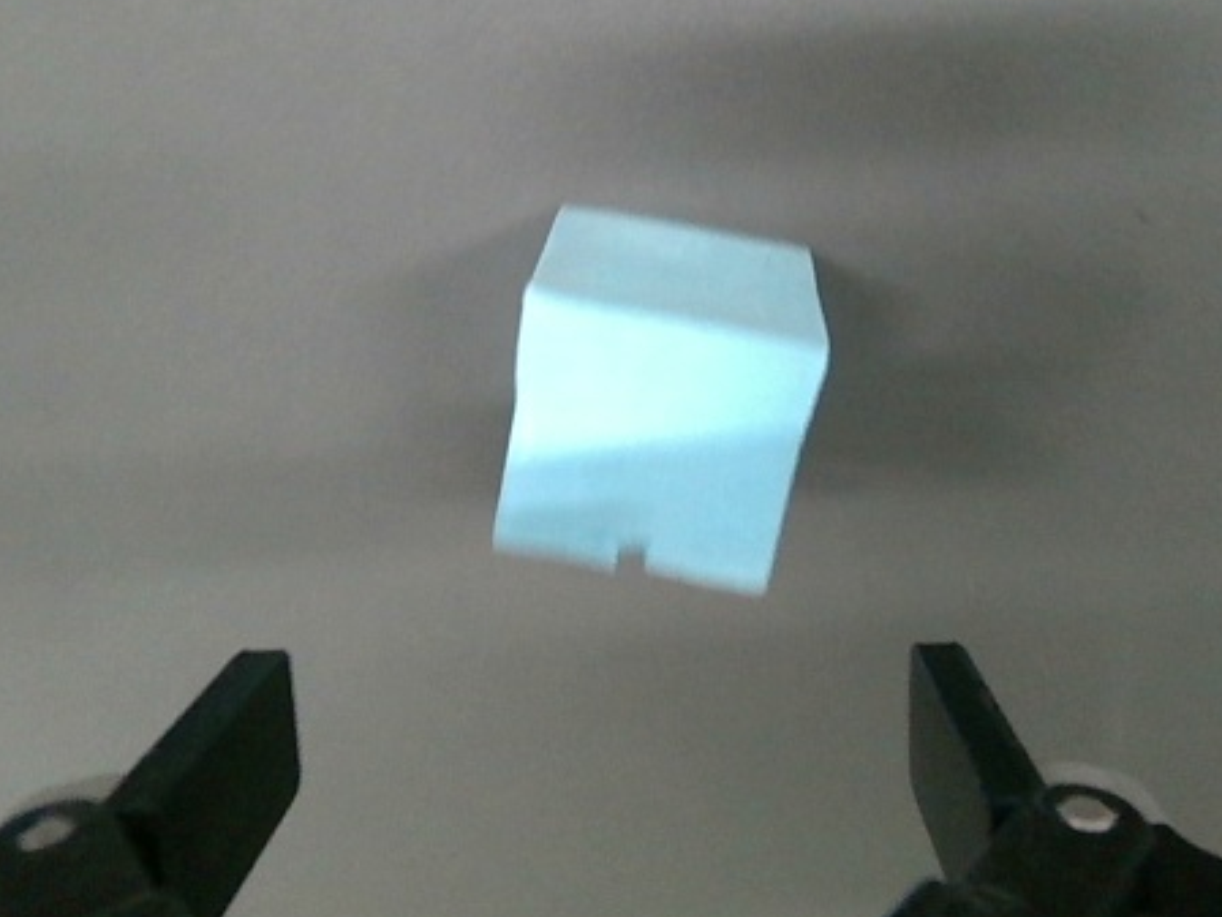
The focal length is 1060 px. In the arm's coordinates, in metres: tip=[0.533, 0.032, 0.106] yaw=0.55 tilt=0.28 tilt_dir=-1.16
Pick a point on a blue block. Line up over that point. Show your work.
Blue block: at (665, 401)
Where the gripper would land: (631, 523)
Gap right in the picture ≈ 0.007 m
Gap up in the picture ≈ 0.027 m
Picture right, in the arm's axes = (cos(yaw), sin(yaw)) = (cos(0.55), sin(0.55)) = (0.853, 0.523)
Picture up, in the arm's axes = (-sin(yaw), cos(yaw)) = (-0.523, 0.853)
Move = gap right × picture right + gap up × picture up = 0.007 × (0.853, 0.523) + 0.027 × (-0.523, 0.853) = (-0.008, 0.027) m
New position = tip + move = (0.533, 0.032) + (-0.008, 0.027) = (0.525, 0.059) m
Distance to move = √((-0.008)² + 0.027²) = 0.028 m
Lined up already (within 0.02 m)? 0.028 ≥ 0.02, so no
